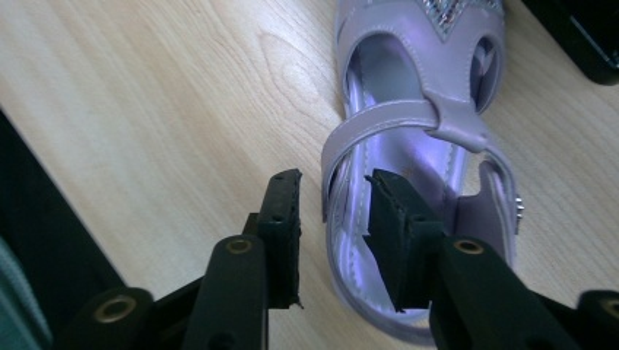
(1) For this image, determine the depth of the spot at (311, 183). Give it in millimeters. Format: JSON
Solution: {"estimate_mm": 159}
(2) depth from camera for the spot at (98, 102)
Give it in millimeters. Format: JSON
Solution: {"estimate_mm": 165}
(3) Work out which of the spot at (259, 126) and the spot at (276, 204) is closer to the camera. Format: JSON
Solution: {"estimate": "spot at (276, 204)"}
(4) The spot at (243, 59) — depth, in millimeters? Format: JSON
Solution: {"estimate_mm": 164}
(5) Tell me the distance from the camera to the spot at (599, 107). Give it in millimeters. Format: JSON
Solution: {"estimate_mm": 153}
(6) Can you tell how far the spot at (104, 57) is from the camera, in millimeters? Format: JSON
Solution: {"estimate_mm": 167}
